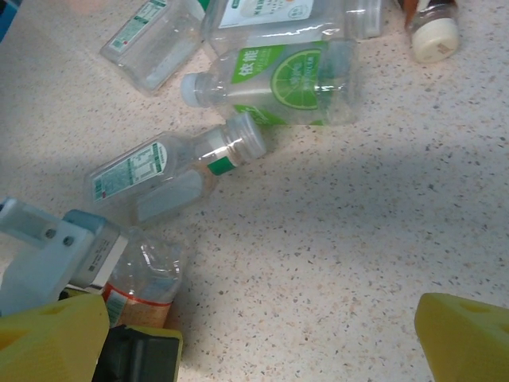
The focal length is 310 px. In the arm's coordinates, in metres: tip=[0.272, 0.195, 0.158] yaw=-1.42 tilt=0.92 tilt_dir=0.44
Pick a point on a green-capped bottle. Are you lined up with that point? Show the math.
Green-capped bottle: at (171, 171)
Spot straight below the gripper: (332, 319)
Gap right in the picture: about -0.108 m
Gap up in the picture: about 0.109 m
Picture right, in the arm's axes = (cos(yaw), sin(yaw)) = (cos(-1.42), sin(-1.42)) = (0.150, -0.989)
Picture up, in the arm's axes = (-sin(yaw), cos(yaw)) = (0.989, 0.150)
Move = gap right * picture right + gap up * picture up = -0.108 * (0.150, -0.989) + 0.109 * (0.989, 0.150) = (0.092, 0.123) m
Goal = tip + move = (0.272, 0.195) + (0.092, 0.123) = (0.364, 0.318) m
Length of the move = sqrt(0.092^2 + 0.123^2) = 0.154 m
Lined up (within 0.02 m)? 0.154 >= 0.02, so no
